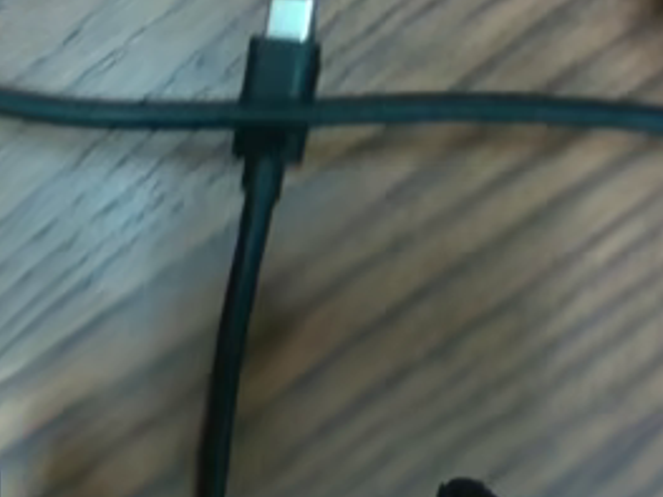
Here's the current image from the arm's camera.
the surface at (444, 399) distance from the surface at (392, 402): 0.9cm
estimated depth of the surface at (182, 34): 14.1cm
the surface at (444, 399) distance to camera: 14.7cm
the surface at (392, 402) camera range: 14.6cm
the surface at (167, 132) distance from viewpoint: 14.1cm
